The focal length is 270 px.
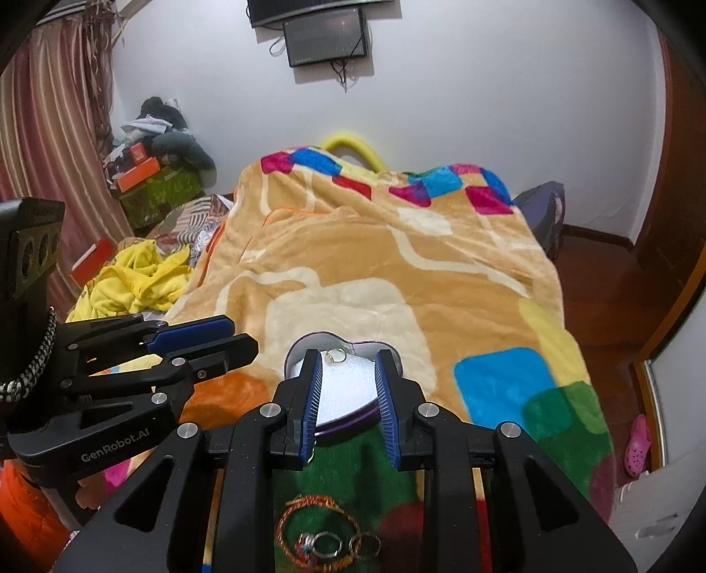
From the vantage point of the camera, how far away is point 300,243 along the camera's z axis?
38.6 centimetres

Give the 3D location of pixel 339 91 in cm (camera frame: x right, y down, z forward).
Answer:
(-2.7, -100.9, 110.3)

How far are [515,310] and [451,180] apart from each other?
493 mm

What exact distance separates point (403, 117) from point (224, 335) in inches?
54.34

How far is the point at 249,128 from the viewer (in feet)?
4.327

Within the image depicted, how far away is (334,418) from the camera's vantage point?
17.9 cm

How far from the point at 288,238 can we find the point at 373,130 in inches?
44.58

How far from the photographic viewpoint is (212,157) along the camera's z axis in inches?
58.58

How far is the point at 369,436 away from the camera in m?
0.194

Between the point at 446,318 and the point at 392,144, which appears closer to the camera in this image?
the point at 446,318

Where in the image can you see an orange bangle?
(315, 530)

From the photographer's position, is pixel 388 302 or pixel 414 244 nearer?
pixel 388 302

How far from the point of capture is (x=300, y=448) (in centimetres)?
6.4

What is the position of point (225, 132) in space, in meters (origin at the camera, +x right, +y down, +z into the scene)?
(-0.732, -0.974, 1.354)

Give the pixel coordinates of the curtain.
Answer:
(82, 139)

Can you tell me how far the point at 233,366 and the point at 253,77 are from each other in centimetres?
160.5

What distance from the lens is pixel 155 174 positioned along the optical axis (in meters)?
1.204

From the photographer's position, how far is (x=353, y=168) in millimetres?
762

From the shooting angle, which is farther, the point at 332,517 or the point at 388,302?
the point at 388,302
